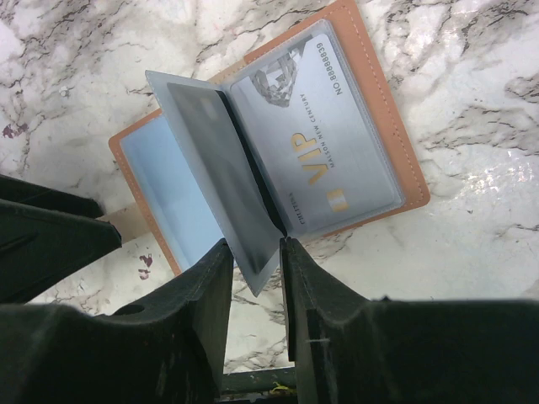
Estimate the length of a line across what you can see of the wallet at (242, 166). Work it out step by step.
Physical size ≈ 16.3 cm
Endpoints: (140, 207), (395, 107)
Apparent size = √((395 - 140)² + (207 - 107)²) = 274 px
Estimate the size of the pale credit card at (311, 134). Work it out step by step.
Physical size ≈ 9.3 cm
Endpoints: (277, 55), (349, 221)
Apparent size = √((349 - 277)² + (221 - 55)²) = 181 px
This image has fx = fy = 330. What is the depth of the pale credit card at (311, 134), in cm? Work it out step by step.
Distance = focal length × physical size / apparent size = 330 × 9.3 / 181 = 17.0 cm
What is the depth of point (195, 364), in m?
0.081
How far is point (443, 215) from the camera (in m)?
0.165
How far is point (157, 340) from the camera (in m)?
0.056
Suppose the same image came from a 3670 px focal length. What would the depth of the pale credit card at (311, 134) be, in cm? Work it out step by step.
Distance = focal length × physical size / apparent size = 3670 × 9.3 / 181 = 188.6 cm
